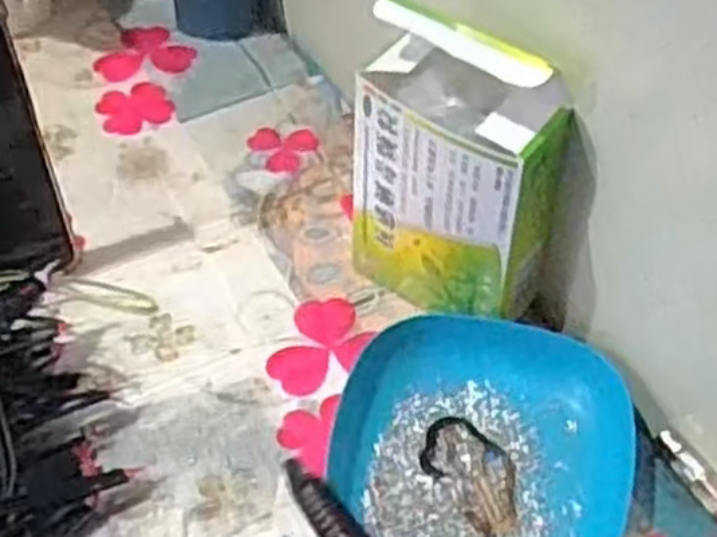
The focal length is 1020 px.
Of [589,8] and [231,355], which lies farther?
[231,355]

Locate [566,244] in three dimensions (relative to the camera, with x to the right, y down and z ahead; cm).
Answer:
(10.5, -1.2, 51.0)

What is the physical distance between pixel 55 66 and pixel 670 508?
469mm

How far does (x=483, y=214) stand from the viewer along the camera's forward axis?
47.0cm

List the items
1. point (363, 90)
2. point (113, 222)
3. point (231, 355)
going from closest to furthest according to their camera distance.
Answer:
point (363, 90)
point (231, 355)
point (113, 222)

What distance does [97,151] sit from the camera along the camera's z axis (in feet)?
2.067

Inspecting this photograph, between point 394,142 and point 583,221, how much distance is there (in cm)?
10.0

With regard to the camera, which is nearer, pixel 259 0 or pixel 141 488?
pixel 141 488

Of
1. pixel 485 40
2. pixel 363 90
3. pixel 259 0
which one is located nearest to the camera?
pixel 485 40

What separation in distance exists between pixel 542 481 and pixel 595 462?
0.028 metres

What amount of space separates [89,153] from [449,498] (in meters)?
0.311

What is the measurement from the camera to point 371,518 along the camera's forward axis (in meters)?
0.470

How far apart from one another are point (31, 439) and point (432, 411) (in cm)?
19.0

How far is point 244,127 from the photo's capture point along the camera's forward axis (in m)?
0.645

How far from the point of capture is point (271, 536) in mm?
471

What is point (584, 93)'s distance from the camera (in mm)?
444

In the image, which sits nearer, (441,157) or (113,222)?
(441,157)

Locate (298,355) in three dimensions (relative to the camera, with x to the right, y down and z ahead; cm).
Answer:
(-3.1, 4.5, 53.5)

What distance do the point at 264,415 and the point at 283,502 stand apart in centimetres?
4.7

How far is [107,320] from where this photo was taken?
54.4 centimetres

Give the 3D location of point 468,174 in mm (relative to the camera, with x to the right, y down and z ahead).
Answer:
(50, -42, 457)

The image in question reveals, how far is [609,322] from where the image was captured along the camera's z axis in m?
0.499

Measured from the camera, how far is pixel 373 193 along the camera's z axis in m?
0.513
